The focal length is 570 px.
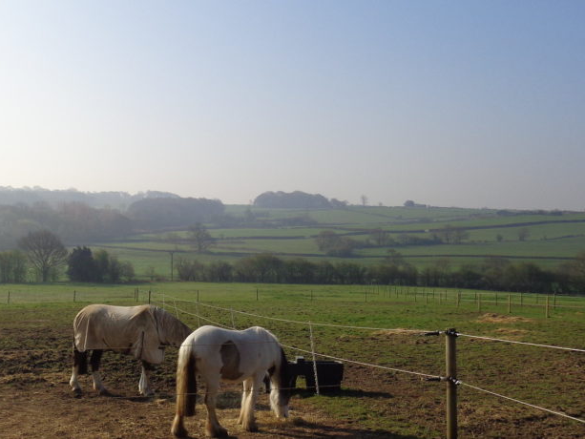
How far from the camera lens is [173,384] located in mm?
11576

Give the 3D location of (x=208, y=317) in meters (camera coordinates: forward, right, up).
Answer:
(26.13, -3.91, -4.54)

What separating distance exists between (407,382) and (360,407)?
2.38m

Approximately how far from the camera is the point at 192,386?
8.29 metres

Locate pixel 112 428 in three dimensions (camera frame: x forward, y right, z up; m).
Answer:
(8.45, -2.75, -3.19)

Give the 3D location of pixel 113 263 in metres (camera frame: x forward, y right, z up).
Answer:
(64.02, -20.76, -5.17)

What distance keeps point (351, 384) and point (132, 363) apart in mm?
5164

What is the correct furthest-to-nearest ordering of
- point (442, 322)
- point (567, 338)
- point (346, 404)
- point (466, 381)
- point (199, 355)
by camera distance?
point (442, 322) → point (567, 338) → point (466, 381) → point (346, 404) → point (199, 355)

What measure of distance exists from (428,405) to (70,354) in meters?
8.82

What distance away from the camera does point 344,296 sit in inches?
1890

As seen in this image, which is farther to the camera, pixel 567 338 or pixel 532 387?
pixel 567 338

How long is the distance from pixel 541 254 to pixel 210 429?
78.3 meters

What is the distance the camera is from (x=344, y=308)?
31701mm

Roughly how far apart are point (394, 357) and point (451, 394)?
27.8ft

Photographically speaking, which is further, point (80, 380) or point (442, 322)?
point (442, 322)

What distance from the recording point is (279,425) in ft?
29.0

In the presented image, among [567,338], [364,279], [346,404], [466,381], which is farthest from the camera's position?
[364,279]

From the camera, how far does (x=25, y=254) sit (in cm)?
6416

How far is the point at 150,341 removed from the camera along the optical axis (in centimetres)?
1113

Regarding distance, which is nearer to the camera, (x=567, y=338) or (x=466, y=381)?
(x=466, y=381)

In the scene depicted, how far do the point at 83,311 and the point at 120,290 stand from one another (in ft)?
135

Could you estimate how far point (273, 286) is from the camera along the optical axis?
6040 centimetres

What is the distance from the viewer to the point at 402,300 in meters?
42.2
